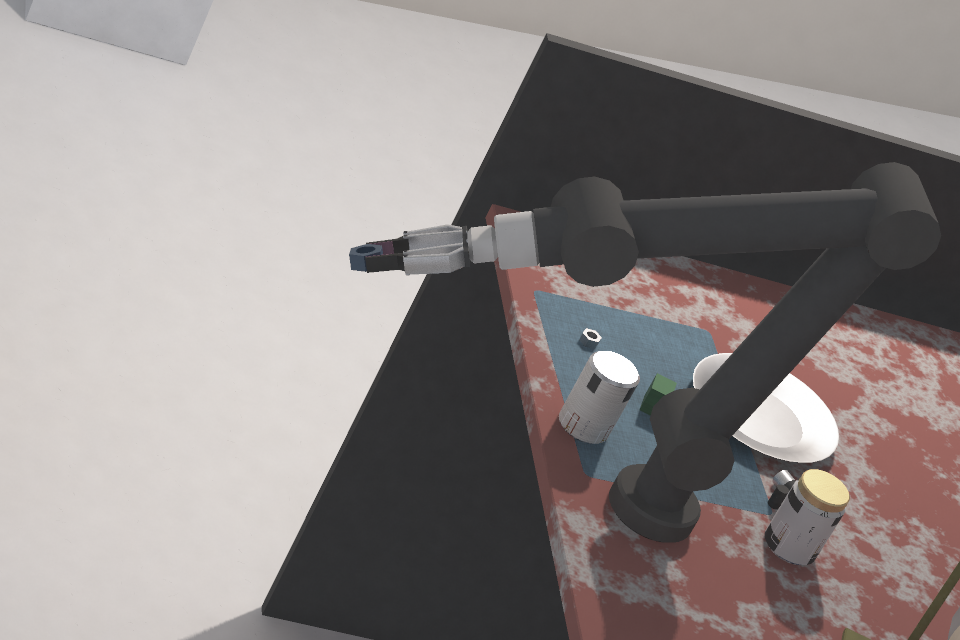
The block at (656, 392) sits 4.20 m from the camera.
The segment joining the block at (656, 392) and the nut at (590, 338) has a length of 0.14 m.
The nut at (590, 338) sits 4.29 m from the camera.
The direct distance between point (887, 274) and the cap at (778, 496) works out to 0.71 m.
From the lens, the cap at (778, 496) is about 4.15 m away.
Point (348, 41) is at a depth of 6.63 m.
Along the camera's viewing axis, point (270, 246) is 5.90 m out.
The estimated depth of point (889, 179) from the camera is 3.77 m.
